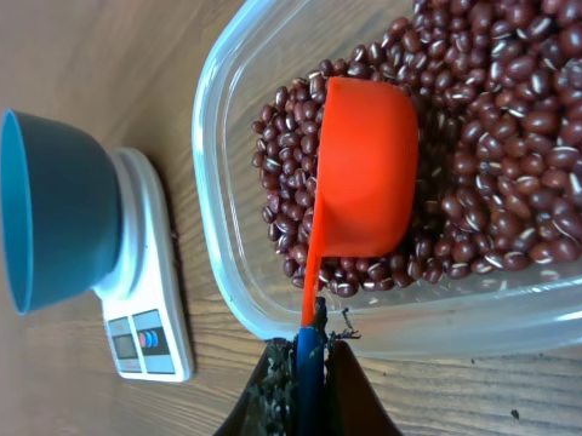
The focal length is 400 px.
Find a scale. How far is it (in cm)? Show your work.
Pixel: (137, 291)
Endpoints: (113, 151), (152, 379)
Apparent size = sqrt((152 - 113)^2 + (379 - 151)^2) = 231 px
Actual size: about 20.7 cm
Depth = focal length * actual size / apparent size = 400 * 20.7 / 231 = 35.8 cm
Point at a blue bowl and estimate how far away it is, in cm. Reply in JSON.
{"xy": [60, 194], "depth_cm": 27.4}
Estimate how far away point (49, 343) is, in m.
0.73
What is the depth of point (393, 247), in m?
0.13
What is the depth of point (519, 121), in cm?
11.2
